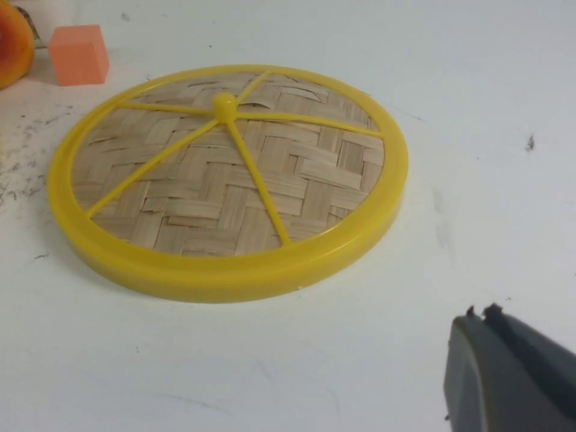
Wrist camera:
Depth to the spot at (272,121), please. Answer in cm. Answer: 33.6 centimetres
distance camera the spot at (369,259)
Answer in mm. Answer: 296 millimetres
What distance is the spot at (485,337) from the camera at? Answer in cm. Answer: 10.6 centimetres
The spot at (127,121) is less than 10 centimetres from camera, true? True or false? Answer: false
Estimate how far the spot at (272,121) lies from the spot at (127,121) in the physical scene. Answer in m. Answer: 0.099 metres
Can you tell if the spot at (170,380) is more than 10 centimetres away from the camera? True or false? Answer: true
